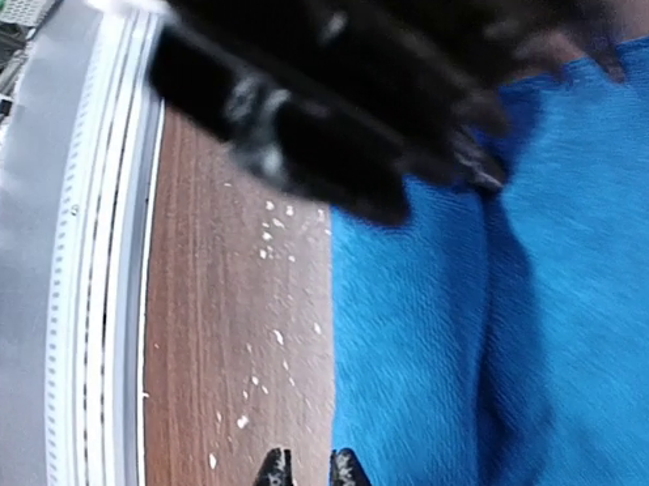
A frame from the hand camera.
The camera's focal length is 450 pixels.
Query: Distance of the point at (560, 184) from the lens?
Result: approx. 12.5 centimeters
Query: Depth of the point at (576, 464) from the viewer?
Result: approx. 10.7 centimeters
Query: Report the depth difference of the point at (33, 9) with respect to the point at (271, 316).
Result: approx. 48.4 centimeters
